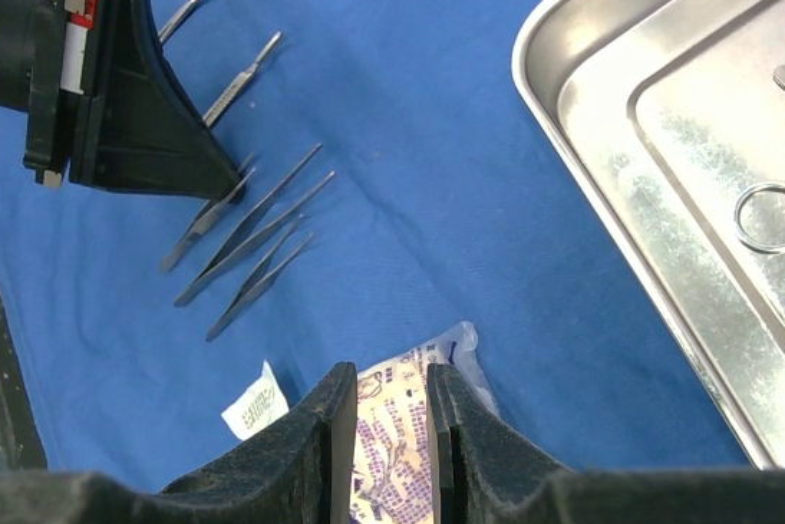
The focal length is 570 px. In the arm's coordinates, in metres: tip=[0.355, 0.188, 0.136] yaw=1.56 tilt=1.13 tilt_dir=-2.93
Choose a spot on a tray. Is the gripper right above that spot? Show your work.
Tray: pixel (646, 63)
Going straight down, the gripper lands at: (509, 389)
Error right in the image ≈ 0.070 m
Error up in the image ≈ 0.138 m
Image right, in the arm's axes = (cos(yaw), sin(yaw)) = (cos(1.56), sin(1.56)) = (0.011, 1.000)
Image up, in the arm's axes = (-sin(yaw), cos(yaw)) = (-1.000, 0.011)
Move = error right × image right + error up × image up = 0.070 × (0.011, 1.000) + 0.138 × (-1.000, 0.011) = (-0.137, 0.072) m
New position = tip + move = (0.355, 0.188) + (-0.137, 0.072) = (0.218, 0.260) m
Distance to move = √((-0.137)² + 0.072²) = 0.155 m
Lined up (within 0.02 m)? 0.155 ≥ 0.02, so no
